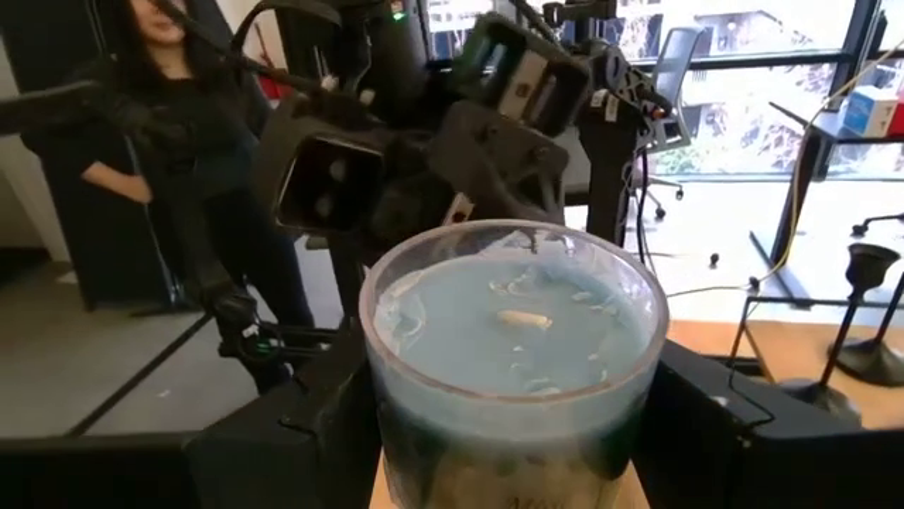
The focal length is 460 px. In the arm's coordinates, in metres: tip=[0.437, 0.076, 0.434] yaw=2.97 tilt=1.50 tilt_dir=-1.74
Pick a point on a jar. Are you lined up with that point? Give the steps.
Jar: pixel (512, 352)
Spot straight below the gripper: (504, 332)
Offset right in the picture ~ -0.001 m
Offset up in the picture ~ -0.030 m
Picture right, in the arm's axes = (cos(yaw), sin(yaw)) = (cos(2.97), sin(2.97)) = (-0.985, 0.171)
Picture up, in the arm's axes = (-sin(yaw), cos(yaw)) = (-0.171, -0.985)
Move = offset right * picture right + offset up * picture up = -0.001 * (-0.985, 0.171) + (-0.030) * (-0.171, -0.985) = (0.006, 0.029) m
Goal = tip + move = (0.437, 0.076) + (0.006, 0.029) = (0.443, 0.105) m
Length of the move = sqrt(0.006**2 + 0.029**2) = 0.030 m
Lined up (within 0.02 m)? 0.030 >= 0.02, so no
